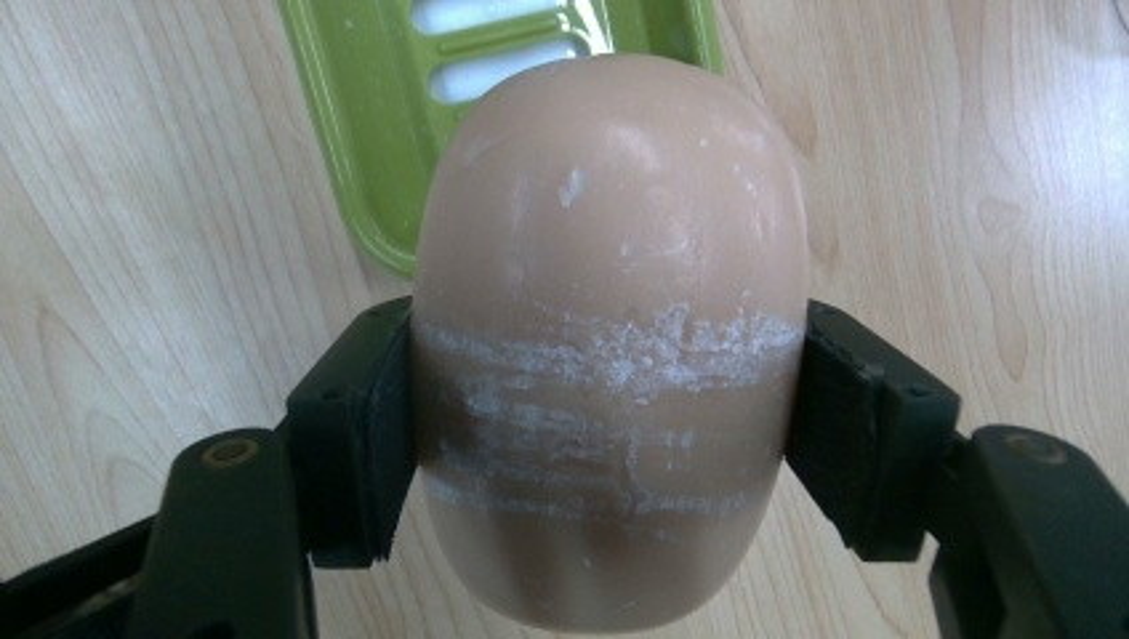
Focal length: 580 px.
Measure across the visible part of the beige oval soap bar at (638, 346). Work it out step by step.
Real size ~ 4.9 cm
Opposite edges: (411, 323), (798, 363)
Size in the image = sqrt((798 - 411)**2 + (363 - 323)**2) = 389 px
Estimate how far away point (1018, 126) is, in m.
0.18
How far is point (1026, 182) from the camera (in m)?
0.18
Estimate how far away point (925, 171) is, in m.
0.18
